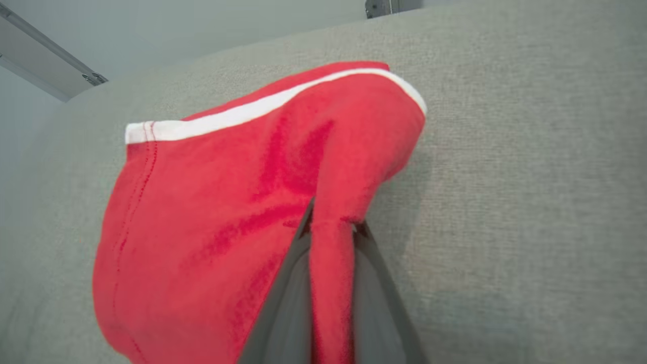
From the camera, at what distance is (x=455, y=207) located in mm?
135

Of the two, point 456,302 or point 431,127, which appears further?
point 431,127

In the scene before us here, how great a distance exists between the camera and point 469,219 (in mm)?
130

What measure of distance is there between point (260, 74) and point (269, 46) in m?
0.053

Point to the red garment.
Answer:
(227, 202)

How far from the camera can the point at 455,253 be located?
0.410 feet

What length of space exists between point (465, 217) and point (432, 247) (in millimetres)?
24

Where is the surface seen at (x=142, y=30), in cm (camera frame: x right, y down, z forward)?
(-48.3, -40.7, 64.1)

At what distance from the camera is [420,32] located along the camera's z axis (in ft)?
0.697

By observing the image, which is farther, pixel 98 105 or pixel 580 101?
pixel 98 105

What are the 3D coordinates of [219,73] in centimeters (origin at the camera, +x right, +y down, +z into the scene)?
(-11.6, -12.3, 27.8)

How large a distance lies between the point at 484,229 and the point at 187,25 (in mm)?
752

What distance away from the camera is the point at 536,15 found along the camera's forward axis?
7.25 inches

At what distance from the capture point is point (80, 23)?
0.651m

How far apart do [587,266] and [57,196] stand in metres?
0.451

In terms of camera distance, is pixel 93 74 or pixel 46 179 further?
pixel 93 74

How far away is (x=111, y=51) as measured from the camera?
29.06 inches

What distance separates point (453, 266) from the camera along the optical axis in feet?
0.404
